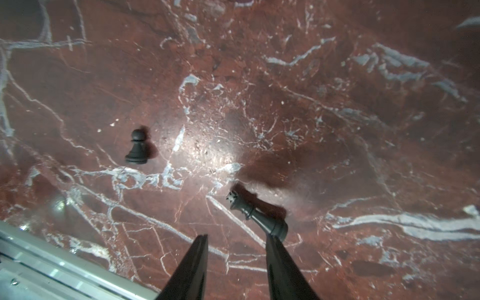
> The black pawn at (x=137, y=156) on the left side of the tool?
Yes.
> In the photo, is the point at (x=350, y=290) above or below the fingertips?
Below.
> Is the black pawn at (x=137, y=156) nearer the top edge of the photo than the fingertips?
Yes.
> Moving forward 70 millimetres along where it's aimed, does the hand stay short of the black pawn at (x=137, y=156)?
No.
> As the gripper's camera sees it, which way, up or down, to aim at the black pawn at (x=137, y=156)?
Up.
